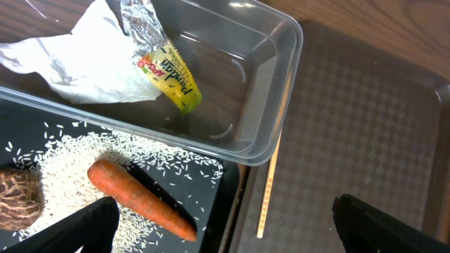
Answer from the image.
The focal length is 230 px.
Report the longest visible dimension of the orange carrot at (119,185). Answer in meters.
0.130 meters
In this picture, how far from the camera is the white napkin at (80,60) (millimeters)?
232 millimeters
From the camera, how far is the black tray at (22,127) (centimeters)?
22.9 centimeters
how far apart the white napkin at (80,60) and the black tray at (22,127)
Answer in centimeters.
9.0 centimeters
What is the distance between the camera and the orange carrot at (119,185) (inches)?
8.7 inches
